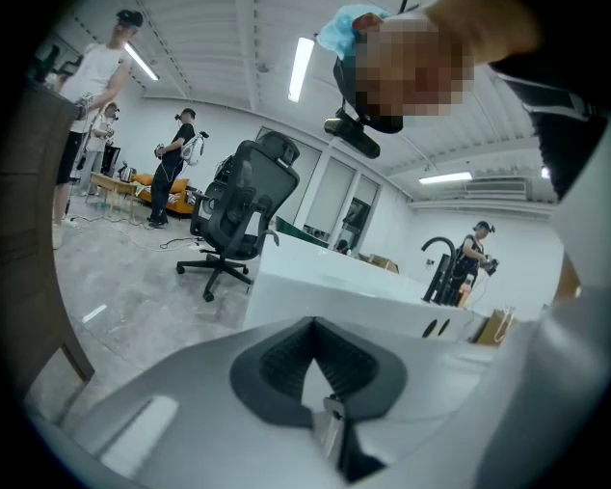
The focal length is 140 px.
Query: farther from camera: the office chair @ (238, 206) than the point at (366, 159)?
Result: No
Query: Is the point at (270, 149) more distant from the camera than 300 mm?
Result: Yes
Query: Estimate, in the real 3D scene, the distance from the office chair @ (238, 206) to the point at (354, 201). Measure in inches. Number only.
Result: 134.2
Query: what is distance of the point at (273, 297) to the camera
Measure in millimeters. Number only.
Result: 241
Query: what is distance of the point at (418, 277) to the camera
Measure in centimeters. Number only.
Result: 312.2
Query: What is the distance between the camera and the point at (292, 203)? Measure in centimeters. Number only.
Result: 330.1
